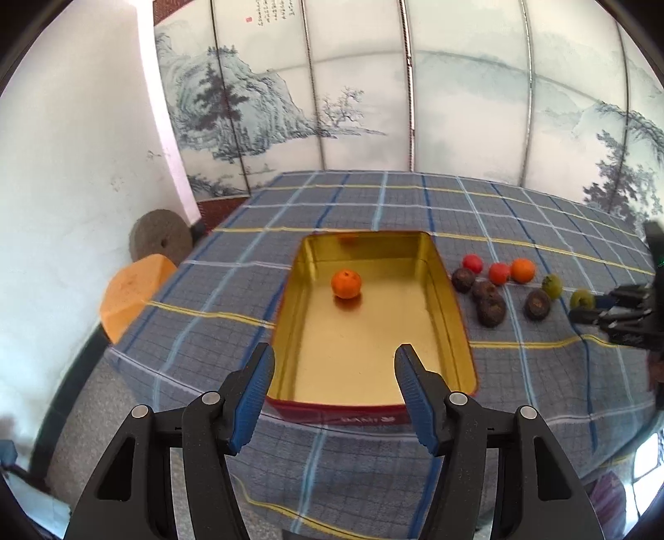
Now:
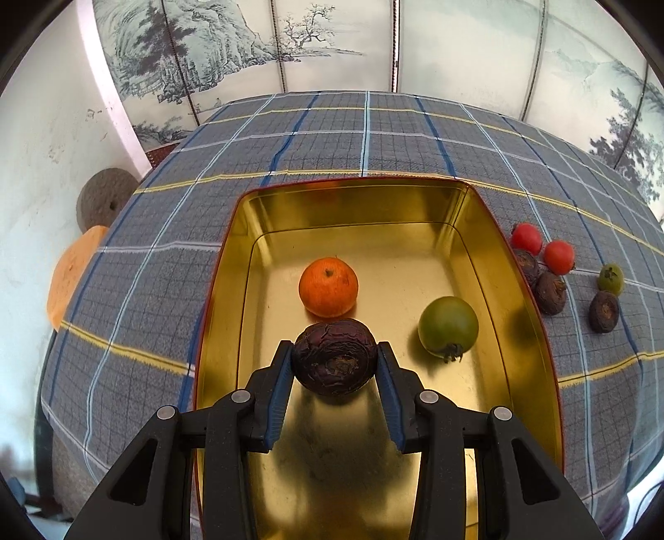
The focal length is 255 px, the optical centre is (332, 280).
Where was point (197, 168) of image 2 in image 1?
[264, 220]
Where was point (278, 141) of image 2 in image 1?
[320, 209]
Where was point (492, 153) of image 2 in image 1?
[469, 214]
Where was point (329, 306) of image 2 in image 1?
[346, 289]
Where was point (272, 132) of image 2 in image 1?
[316, 202]
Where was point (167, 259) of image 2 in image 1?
[249, 270]
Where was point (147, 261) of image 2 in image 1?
[232, 270]
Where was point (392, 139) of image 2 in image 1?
[396, 210]
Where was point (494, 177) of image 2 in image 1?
[464, 231]
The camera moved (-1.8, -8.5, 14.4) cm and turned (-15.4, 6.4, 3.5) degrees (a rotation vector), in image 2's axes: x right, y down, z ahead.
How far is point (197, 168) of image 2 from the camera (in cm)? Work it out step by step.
Match in image 1: (264, 220)
Lens distortion: too large to triangulate
Depth ≈ 29.3 cm
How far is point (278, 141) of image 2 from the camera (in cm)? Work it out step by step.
Match in image 1: (320, 209)
Lens distortion: too large to triangulate
Depth ≈ 30.9 cm
